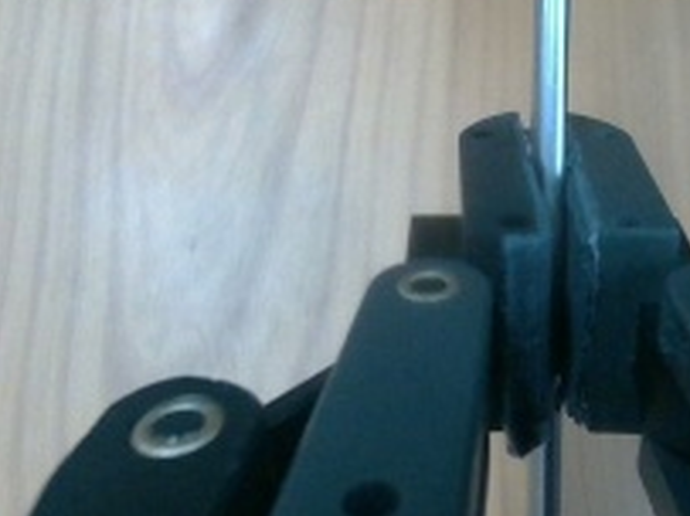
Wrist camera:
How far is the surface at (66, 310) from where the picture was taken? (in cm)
17.0 cm.
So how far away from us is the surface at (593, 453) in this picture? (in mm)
151 mm.
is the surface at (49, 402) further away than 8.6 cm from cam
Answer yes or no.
Yes.
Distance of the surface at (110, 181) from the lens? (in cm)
17.6 cm.
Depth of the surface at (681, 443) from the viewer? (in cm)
7.7 cm.
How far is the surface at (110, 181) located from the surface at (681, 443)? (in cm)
13.8 cm.
